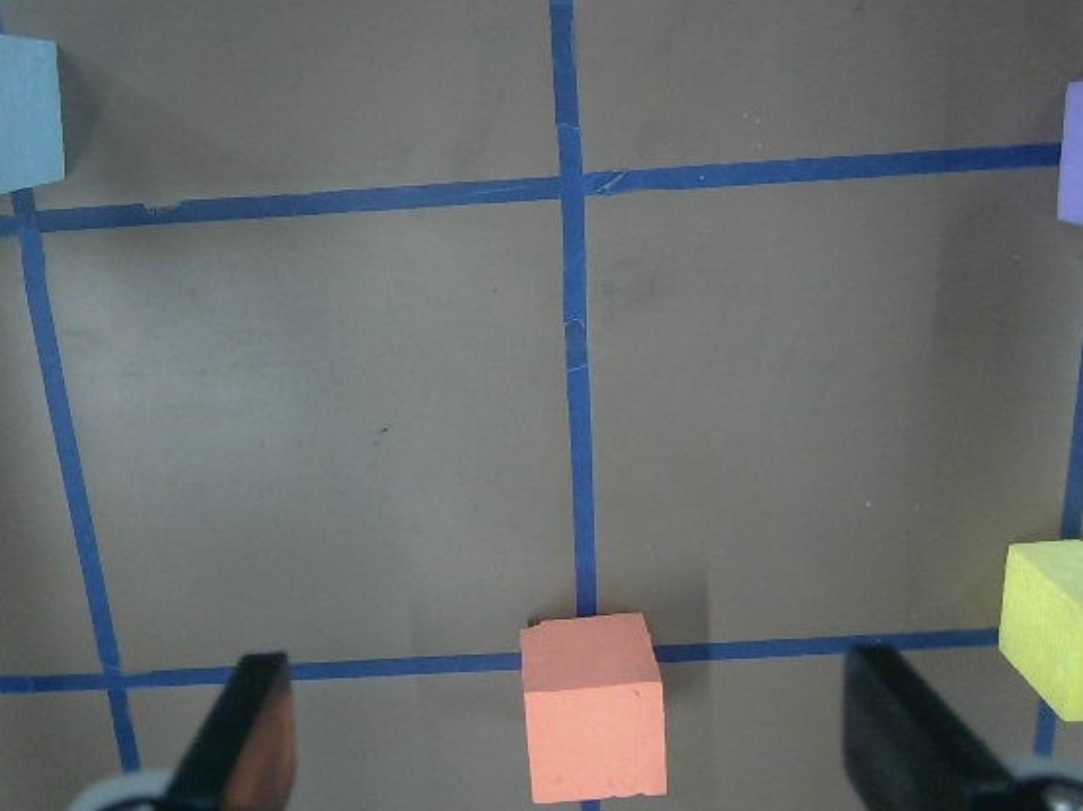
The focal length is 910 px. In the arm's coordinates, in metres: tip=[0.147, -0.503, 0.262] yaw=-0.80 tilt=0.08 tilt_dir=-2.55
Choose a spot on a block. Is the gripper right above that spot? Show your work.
Block: at (589, 669)
Where the gripper would land: (529, 354)
Offset right in the picture ≈ 0.024 m
Offset up in the picture ≈ -0.139 m
Picture right, in the arm's axes = (cos(yaw), sin(yaw)) = (cos(-0.80), sin(-0.80)) = (0.697, -0.717)
Picture up, in the arm's axes = (-sin(yaw), cos(yaw)) = (0.717, 0.697)
Move = offset right · picture right + offset up · picture up = 0.024 · (0.697, -0.717) + (-0.139) · (0.717, 0.697) = (-0.083, -0.114) m
Target = tip + move = (0.147, -0.503) + (-0.083, -0.114) = (0.064, -0.617) m
Length of the move = √((-0.083)² + (-0.114)²) = 0.141 m
Lined up (within 0.02 m)? 0.141 ≥ 0.02, so no
